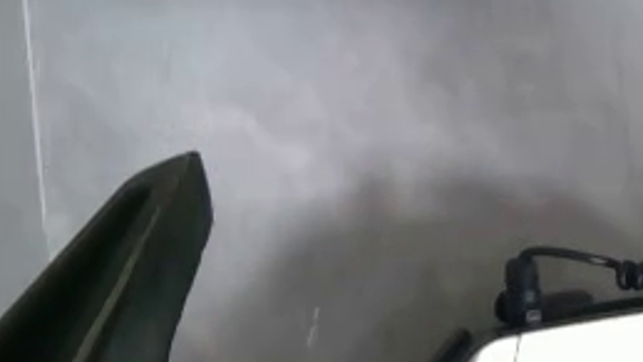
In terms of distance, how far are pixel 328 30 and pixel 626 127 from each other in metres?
0.32

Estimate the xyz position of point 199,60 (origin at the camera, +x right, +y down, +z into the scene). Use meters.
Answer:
(-0.108, -0.110, 0.776)

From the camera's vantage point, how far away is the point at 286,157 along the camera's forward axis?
77.5 cm

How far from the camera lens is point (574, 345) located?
529mm

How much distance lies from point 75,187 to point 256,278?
0.590ft

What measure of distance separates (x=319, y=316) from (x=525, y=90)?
0.30 metres

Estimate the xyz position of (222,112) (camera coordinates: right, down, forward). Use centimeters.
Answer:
(-8.8, -6.2, 77.5)

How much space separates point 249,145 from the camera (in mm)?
774

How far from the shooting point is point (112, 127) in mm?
770

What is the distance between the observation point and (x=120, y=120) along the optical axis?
771 millimetres

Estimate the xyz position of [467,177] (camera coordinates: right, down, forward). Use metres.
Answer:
(0.144, -0.003, 0.781)

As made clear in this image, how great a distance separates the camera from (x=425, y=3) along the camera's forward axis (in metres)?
0.79

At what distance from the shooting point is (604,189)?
78.8 cm

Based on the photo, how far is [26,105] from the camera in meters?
0.76

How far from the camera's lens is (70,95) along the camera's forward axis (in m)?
0.77

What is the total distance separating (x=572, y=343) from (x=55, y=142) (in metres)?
0.49

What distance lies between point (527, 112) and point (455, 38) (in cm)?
10.2

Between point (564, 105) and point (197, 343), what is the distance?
423mm
